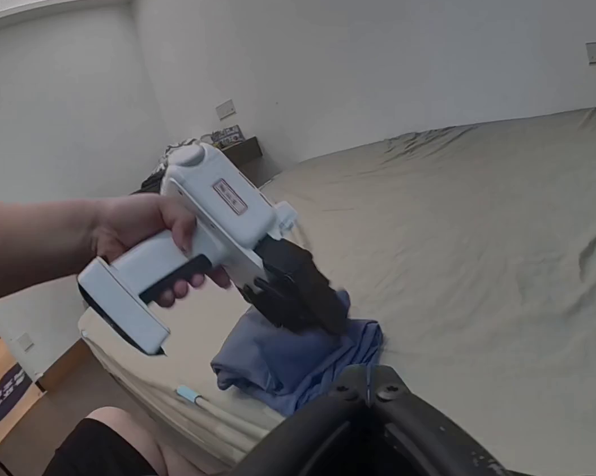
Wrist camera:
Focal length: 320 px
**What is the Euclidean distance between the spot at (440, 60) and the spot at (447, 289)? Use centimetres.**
129.1 centimetres.

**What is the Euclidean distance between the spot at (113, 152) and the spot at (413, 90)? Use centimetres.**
216.5 centimetres.

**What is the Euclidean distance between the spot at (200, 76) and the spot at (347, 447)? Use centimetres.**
245.7 centimetres.

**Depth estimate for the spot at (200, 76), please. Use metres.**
2.087 metres.

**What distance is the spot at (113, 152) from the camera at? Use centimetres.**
222.2 centimetres.

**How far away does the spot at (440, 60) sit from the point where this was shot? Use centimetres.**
123.2 centimetres.

